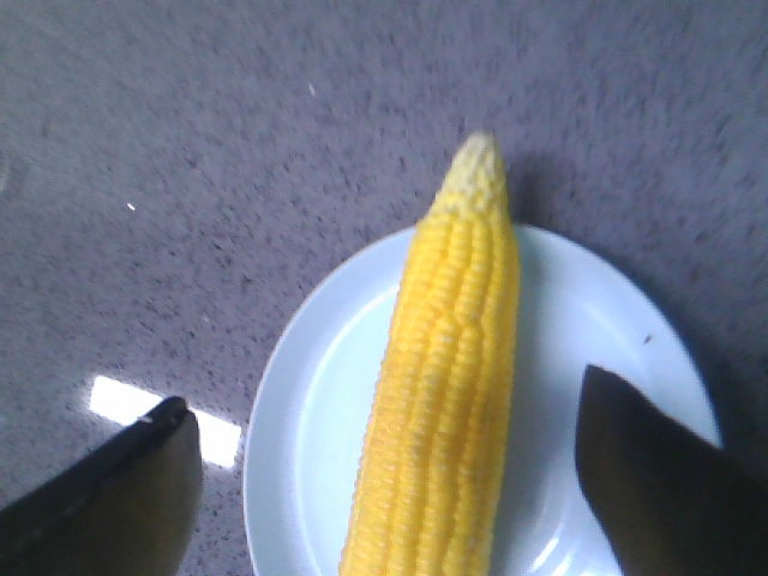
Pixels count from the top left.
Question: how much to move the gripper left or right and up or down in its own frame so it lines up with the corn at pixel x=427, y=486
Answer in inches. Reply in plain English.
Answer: Move the gripper 0.4 inches right and 2.2 inches down.

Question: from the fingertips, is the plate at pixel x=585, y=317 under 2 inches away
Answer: No

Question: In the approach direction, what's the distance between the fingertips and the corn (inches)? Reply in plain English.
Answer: The corn is 2.0 inches ahead.

